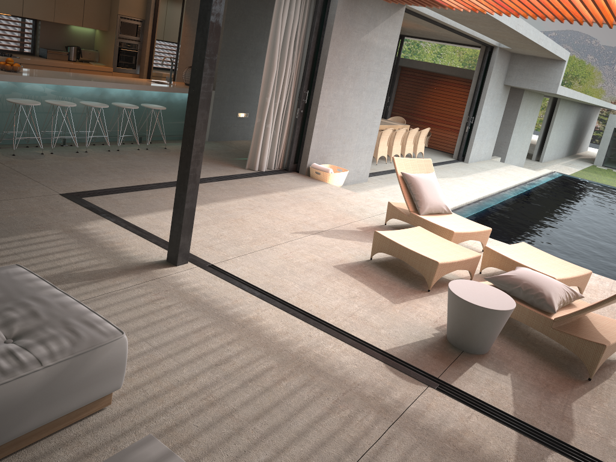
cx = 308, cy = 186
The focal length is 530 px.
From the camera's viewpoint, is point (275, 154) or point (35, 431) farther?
point (275, 154)

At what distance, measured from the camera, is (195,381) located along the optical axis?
2841 mm

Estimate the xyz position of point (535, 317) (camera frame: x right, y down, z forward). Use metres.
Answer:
(1.69, 0.97, 3.96)

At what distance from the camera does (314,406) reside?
2822 mm

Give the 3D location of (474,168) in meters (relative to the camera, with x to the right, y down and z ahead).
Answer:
(4.56, -0.50, 14.51)

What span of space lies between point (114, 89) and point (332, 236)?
423 centimetres

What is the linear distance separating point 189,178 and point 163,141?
14.4ft

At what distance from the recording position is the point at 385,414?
287 cm

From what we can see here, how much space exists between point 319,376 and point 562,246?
6449 millimetres

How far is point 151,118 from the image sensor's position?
27.9 feet

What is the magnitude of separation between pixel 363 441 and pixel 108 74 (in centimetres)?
879

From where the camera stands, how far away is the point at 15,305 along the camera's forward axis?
2499 mm

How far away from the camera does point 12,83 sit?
21.6 ft

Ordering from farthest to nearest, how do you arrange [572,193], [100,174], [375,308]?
[572,193] → [100,174] → [375,308]

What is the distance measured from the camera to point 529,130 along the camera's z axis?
2032 centimetres

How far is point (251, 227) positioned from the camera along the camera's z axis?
18.0ft

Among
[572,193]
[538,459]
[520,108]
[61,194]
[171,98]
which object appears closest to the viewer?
[538,459]

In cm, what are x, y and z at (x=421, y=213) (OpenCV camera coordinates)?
(131, 32, 610)

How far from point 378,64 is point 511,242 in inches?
146

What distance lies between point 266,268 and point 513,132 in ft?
52.5

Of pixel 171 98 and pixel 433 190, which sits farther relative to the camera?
pixel 171 98

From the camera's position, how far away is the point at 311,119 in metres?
8.14

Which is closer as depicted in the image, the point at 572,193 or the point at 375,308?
the point at 375,308
